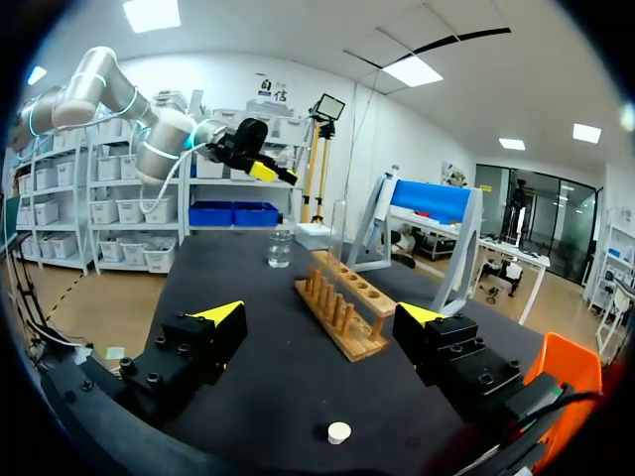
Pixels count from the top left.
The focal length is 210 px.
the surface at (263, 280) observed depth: 47 centimetres.
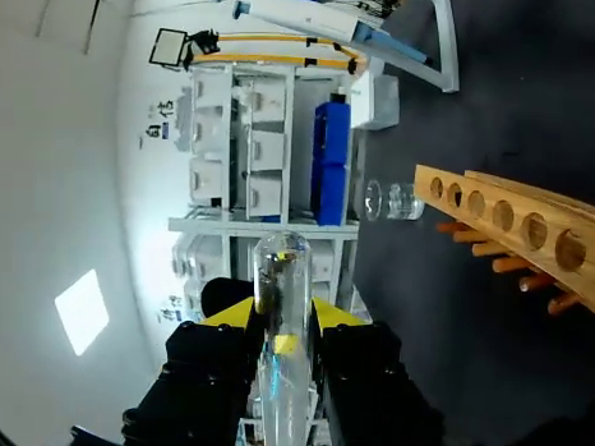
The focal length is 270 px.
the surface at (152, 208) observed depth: 237 centimetres.
